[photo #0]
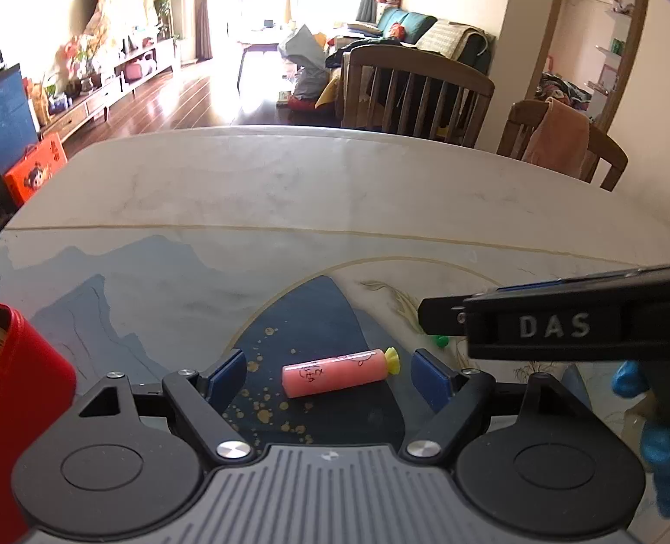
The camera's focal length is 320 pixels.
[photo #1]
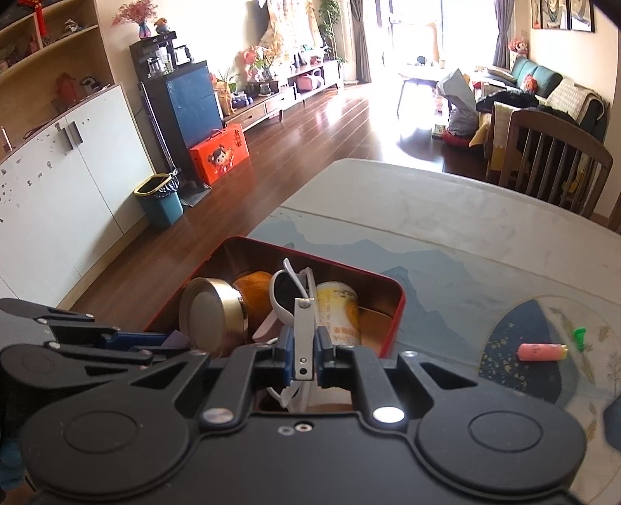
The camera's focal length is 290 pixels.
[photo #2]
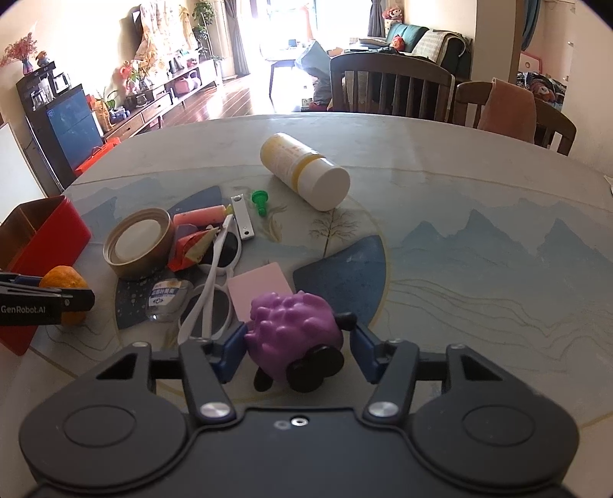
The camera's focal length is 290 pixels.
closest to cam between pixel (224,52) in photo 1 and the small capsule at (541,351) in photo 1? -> The small capsule at (541,351) in photo 1.
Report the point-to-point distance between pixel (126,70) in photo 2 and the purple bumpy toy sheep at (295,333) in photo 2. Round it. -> 11 feet.
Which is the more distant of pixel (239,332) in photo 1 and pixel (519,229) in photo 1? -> Pixel (519,229) in photo 1.
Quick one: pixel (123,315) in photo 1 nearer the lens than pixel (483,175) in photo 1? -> Yes.
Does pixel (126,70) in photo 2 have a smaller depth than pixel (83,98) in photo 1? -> No.
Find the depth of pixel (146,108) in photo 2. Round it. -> 7 feet.
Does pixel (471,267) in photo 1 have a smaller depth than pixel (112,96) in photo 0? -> Yes.
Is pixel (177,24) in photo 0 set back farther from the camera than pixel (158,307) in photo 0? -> Yes.
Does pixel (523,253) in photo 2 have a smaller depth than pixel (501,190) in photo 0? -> Yes.
